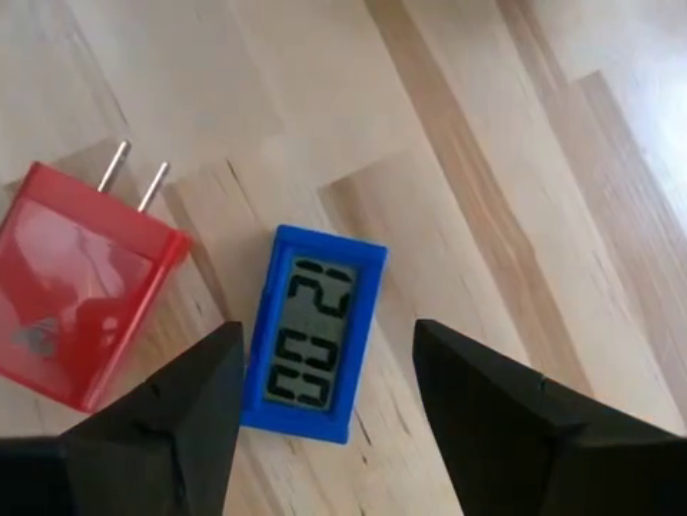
[INFO] sideways move to the small blue clock: 5 mm left
[INFO] the red plug adapter target offset from the fingertips: 68 mm left, 7 mm up, 9 mm forward
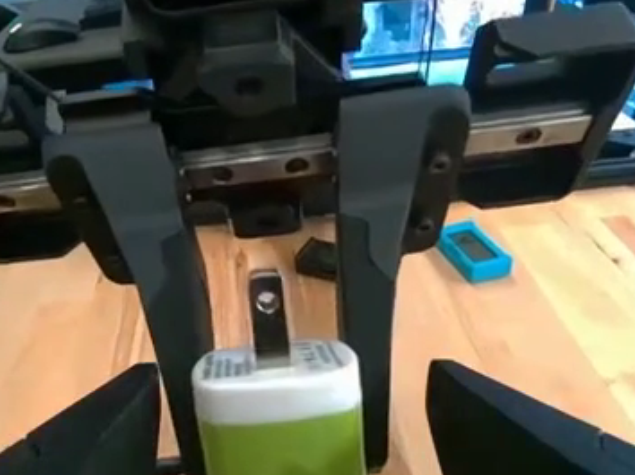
[INFO] sideways move to the small plug adapter: 6 mm left
